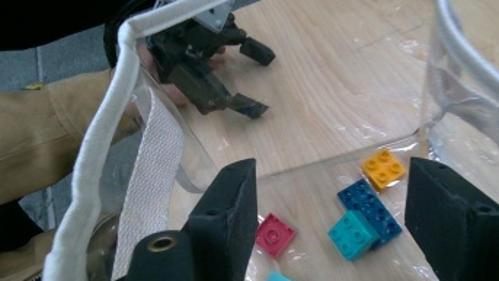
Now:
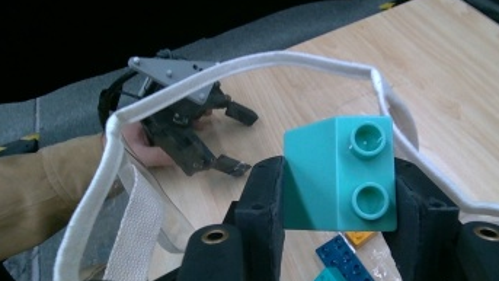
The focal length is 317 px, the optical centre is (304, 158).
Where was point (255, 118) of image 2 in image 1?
[272, 57]
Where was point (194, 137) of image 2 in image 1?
[208, 73]
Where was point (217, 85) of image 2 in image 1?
[231, 18]
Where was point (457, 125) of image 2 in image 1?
hidden
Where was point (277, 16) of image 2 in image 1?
out of view
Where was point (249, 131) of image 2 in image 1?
[265, 72]
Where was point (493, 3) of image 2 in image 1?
out of view
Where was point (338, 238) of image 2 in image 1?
[361, 182]
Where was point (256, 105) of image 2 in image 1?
[273, 43]
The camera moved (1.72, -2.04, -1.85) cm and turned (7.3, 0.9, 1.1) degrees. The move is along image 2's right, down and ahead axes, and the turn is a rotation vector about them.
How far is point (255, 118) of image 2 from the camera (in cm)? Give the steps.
Match in image 1: (272, 57)
Lens distortion: small
Without the rotation = (272, 57) rotated by (-7.3, -0.9, -1.1) degrees = (267, 100)
Parallax in y = 100 − 118 = -18 px
Pixels from centre = 100 − 158 = -58 px
Depth = (focal length × move down − pixels from centre × move ahead) / parallax = (317 × (-2.04) − (-58) × (-1.85)) / (-18) = (-646.68 − 107.3) / (-18) = -753.98 / (-18) = 41.9 cm
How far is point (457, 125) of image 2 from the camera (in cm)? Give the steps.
Match in image 1: hidden, so can't triangulate
Depth by eye ≈ 40.3 cm
